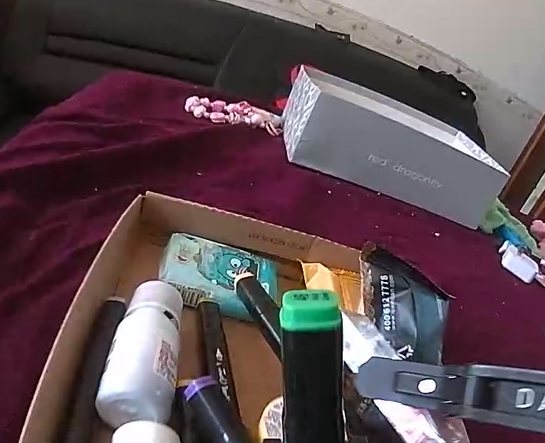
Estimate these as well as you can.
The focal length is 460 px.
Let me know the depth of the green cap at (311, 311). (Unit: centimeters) 9.0 centimeters
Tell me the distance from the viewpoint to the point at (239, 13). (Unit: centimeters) 146.5 centimeters
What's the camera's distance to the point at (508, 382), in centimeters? 11.6 centimeters
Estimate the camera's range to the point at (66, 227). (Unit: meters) 0.295 meters
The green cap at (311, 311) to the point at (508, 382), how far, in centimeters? 7.3 centimeters
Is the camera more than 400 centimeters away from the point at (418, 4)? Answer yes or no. no
